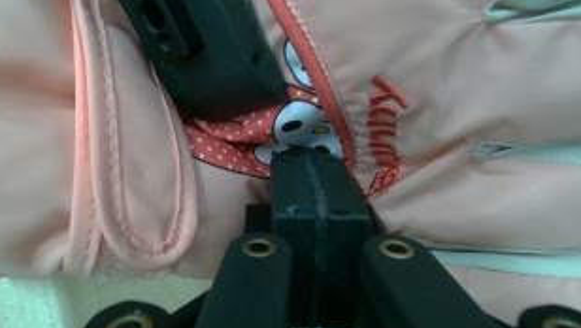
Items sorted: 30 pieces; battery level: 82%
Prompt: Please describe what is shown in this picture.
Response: The picture shows a black gripper at a padded, pale pink fabric item with red embroidered lettering and a section of red dotted fabric bearing white cartoon faces.

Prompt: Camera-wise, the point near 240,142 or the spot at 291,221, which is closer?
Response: Should be the spot at 291,221.

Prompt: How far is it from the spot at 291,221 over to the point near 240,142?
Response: 0.041 m or so.

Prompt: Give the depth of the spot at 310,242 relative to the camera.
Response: 0.078 m, roughly.

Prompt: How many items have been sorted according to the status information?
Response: According to the status information, 30 pieces have been sorted.

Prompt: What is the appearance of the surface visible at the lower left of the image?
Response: A pale, greenish surface.

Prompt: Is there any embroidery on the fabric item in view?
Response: Yes, there is embroidery on the fabric.

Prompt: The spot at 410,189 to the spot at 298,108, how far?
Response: Somewhere around 0.037 m.

